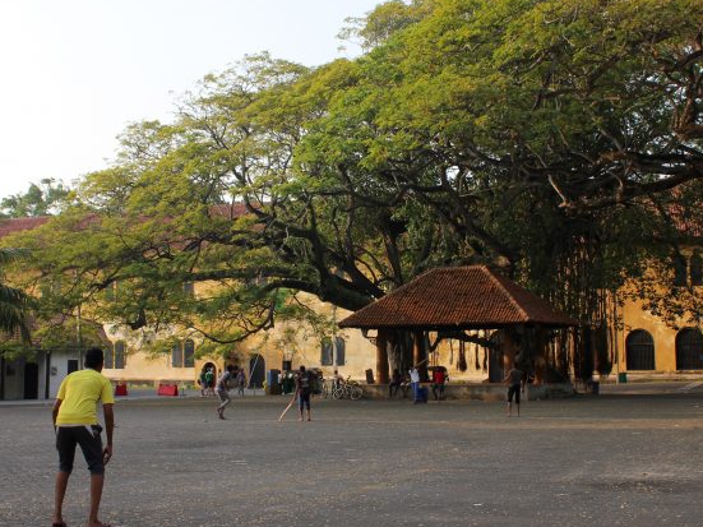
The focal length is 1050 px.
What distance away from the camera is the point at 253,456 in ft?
56.4

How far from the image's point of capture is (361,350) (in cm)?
6720

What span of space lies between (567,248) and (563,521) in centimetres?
3086

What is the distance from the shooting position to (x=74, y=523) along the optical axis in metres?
10.0

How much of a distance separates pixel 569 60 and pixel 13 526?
55.6 feet

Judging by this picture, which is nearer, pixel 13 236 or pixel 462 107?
pixel 462 107

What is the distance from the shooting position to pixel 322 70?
120 ft

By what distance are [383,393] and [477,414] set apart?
11273mm

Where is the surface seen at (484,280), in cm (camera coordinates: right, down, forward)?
(483, 60, 3808)

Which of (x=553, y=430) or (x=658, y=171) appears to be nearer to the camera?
(x=553, y=430)

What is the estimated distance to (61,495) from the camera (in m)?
9.60

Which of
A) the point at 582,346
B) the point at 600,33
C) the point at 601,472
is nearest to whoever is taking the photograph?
the point at 601,472

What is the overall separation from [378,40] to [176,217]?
467 inches

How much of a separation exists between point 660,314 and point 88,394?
3742 cm

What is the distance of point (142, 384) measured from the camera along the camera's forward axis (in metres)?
70.7

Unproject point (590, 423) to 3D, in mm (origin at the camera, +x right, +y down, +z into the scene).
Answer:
(5565, 3718, 24459)

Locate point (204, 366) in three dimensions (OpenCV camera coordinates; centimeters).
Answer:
(-956, 673, 6863)

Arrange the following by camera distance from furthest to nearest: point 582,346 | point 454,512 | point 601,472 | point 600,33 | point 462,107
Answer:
point 582,346 > point 462,107 > point 600,33 > point 601,472 > point 454,512

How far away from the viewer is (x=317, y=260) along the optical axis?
127 feet

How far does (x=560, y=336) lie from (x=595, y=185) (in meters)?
9.52

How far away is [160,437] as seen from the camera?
21.9m

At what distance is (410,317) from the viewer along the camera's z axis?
1481 inches
